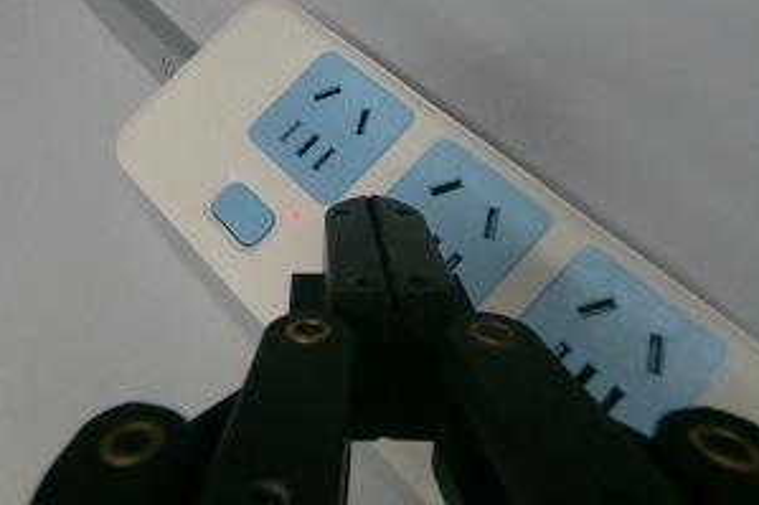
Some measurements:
I'm about to grab the small blue switch near x=242, y=211. How wide is it in mm? Number only.
11

How far does the tiny red light near x=295, y=214 lie from the point of view of this shot in mm? Number only.
141

